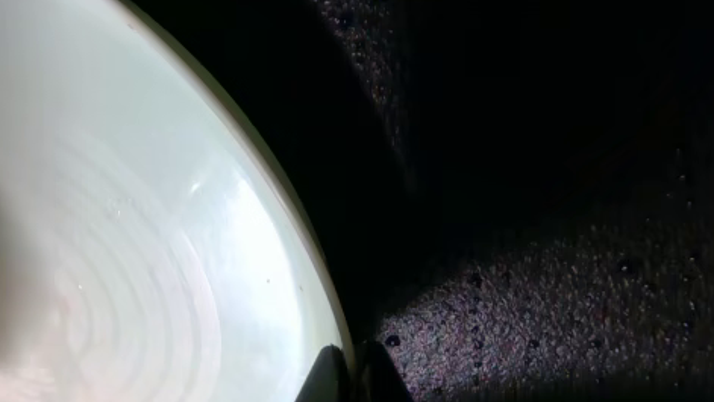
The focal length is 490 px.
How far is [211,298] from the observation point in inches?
4.21

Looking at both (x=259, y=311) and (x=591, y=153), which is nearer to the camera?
(x=591, y=153)

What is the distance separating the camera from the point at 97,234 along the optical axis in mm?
108

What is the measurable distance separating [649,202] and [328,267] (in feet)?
0.196

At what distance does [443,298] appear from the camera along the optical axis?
0.102m

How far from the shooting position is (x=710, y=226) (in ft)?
0.277

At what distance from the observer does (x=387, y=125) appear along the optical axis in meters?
0.089

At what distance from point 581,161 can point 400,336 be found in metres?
0.052

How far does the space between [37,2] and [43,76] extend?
0.046 ft

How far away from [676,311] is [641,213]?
0.022 meters

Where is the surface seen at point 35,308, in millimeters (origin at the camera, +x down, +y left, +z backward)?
(27, 81, -121)

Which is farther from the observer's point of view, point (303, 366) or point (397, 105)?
point (303, 366)

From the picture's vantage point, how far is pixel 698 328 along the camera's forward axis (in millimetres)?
93

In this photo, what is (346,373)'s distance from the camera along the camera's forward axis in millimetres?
82

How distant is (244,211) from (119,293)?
42mm

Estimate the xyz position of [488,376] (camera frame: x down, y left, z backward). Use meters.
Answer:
(0.038, -0.029, -0.108)

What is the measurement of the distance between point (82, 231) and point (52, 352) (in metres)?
0.041

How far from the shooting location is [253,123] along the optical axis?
92 millimetres

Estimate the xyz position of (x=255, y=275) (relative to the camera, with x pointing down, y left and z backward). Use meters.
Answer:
(0.015, 0.021, -0.102)

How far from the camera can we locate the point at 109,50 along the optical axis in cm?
9.1
